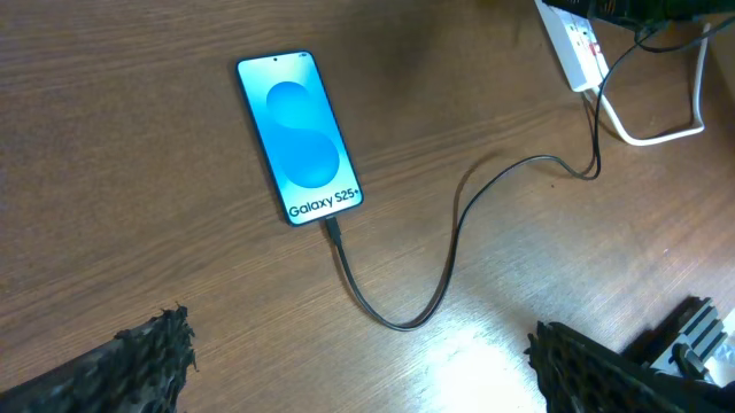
Please estimate how far the phone at pixel (310, 164) lies ahead of the gripper tips along its pointing axis. Measure in meters. It's 0.255 m.
Relative to where the hand is now, is the phone at pixel (310, 164) left or right? For the phone at pixel (310, 164), it's left.
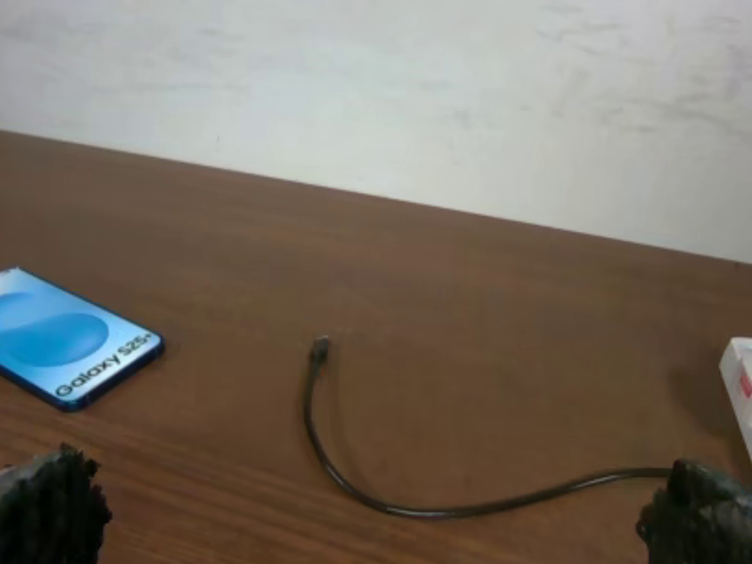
Please estimate how far the phone at pixel (28, 329) lies ahead of the gripper tips along its pointing axis. Measure in meters. It's 0.264 m.
Relative to where the hand is now, is the phone at pixel (28, 329) left or right? For the phone at pixel (28, 329), it's left.
